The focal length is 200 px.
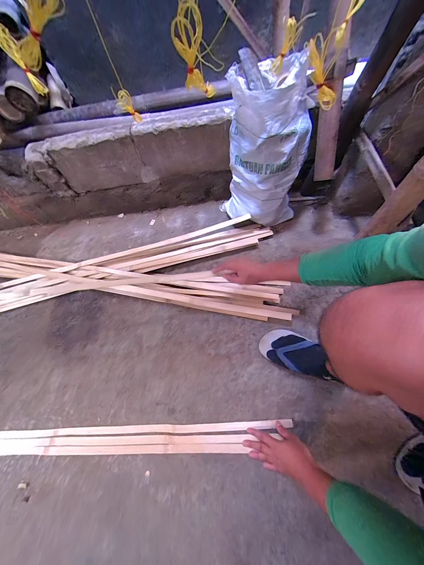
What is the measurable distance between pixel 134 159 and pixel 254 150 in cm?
46.9

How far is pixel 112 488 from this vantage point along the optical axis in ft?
1.839

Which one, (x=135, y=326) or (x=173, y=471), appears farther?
(x=135, y=326)

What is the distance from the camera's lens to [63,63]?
844 mm

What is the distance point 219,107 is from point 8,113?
0.777 m

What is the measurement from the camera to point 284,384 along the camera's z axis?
0.619m

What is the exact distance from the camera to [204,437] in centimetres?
57.7

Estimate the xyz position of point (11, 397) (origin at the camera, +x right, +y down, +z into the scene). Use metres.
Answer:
(-0.705, 0.406, 0.694)

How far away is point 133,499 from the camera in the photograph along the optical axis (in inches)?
21.63

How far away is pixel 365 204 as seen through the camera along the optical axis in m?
0.812

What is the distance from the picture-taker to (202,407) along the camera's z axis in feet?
2.027

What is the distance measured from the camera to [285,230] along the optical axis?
34.51 inches

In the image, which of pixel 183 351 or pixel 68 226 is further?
pixel 68 226

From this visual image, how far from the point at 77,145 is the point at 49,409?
92.6 centimetres

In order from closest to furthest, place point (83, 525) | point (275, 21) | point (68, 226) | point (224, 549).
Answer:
point (224, 549) < point (83, 525) < point (275, 21) < point (68, 226)

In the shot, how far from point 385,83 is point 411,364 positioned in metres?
0.841

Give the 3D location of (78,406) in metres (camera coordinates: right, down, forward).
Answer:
(-0.446, 0.415, 0.657)

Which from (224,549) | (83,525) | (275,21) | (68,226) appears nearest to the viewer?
(224,549)

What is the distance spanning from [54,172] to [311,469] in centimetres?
124.7

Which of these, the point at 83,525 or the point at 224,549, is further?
the point at 83,525

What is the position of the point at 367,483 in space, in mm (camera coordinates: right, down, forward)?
(390, 503, 494)

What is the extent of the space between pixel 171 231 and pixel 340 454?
0.976 metres

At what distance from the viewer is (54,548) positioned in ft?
1.750
